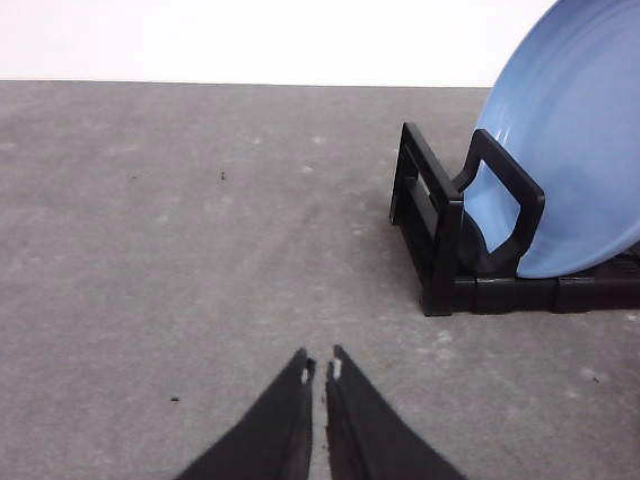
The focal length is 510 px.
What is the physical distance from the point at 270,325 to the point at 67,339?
112mm

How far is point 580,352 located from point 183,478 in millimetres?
277

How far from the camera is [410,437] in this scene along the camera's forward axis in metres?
0.09

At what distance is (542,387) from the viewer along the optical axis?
269mm

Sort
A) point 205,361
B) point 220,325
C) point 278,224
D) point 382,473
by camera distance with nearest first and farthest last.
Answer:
1. point 382,473
2. point 205,361
3. point 220,325
4. point 278,224

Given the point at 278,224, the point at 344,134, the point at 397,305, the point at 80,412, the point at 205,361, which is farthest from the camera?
the point at 344,134

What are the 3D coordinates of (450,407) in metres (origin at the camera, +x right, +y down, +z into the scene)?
(0.065, 0.083, 0.257)

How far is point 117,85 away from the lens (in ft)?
2.22

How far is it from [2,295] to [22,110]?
0.36m

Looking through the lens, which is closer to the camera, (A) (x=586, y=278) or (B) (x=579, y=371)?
(B) (x=579, y=371)

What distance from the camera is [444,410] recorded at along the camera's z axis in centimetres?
25.4

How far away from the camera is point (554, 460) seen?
23.3 centimetres

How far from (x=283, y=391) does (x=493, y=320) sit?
241mm

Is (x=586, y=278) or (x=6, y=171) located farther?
(x=6, y=171)

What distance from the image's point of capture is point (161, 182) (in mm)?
449

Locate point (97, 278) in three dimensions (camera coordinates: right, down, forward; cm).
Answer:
(-14.4, 2.5, 33.3)

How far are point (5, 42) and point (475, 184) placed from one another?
62.3 cm

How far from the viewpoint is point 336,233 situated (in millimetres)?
390

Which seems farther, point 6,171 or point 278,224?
point 6,171

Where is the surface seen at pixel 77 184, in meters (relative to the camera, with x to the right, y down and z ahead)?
(-0.206, -0.047, 0.439)

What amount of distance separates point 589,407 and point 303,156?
0.34 metres

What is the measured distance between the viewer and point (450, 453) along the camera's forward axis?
23.4cm

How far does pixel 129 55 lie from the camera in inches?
26.66
